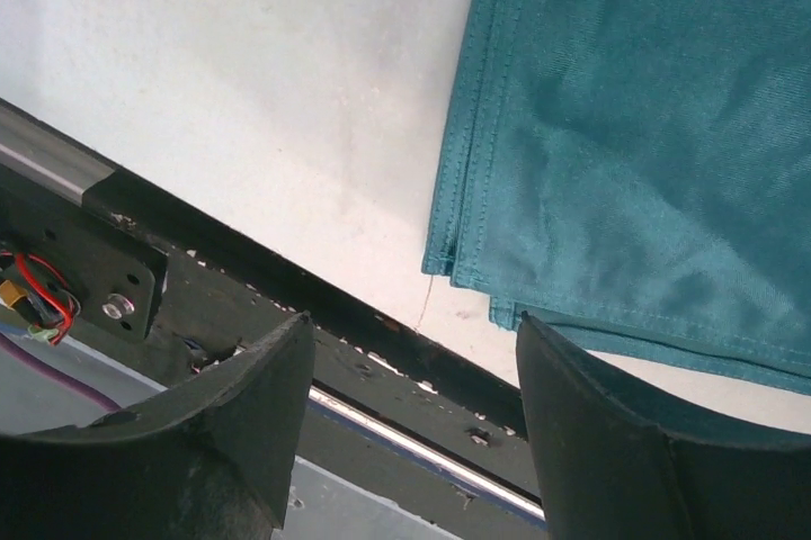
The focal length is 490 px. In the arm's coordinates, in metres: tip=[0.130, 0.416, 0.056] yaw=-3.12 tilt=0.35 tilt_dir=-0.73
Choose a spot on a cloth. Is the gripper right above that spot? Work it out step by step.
Cloth: pixel (662, 205)
Where the gripper would land: (443, 251)
Error right in the image ~ 0.069 m
Error up in the image ~ 0.030 m
Image right, in the arm's axes = (cos(yaw), sin(yaw)) = (cos(-3.12), sin(-3.12)) = (-1.000, -0.022)
Image up, in the arm's axes = (-sin(yaw), cos(yaw)) = (0.022, -1.000)
Move = error right * image right + error up * image up = 0.069 * (-1.000, -0.022) + 0.030 * (0.022, -1.000) = (-0.068, -0.032) m
Goal = tip + move = (0.130, 0.416) + (-0.068, -0.032) = (0.062, 0.384) m
Distance to move = sqrt((-0.068)**2 + (-0.032)**2) = 0.075 m
Lined up (within 0.02 m)? 0.075 >= 0.02, so no
